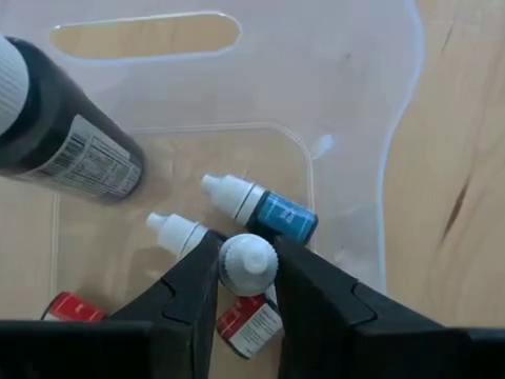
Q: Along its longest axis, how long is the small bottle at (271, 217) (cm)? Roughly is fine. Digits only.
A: 5
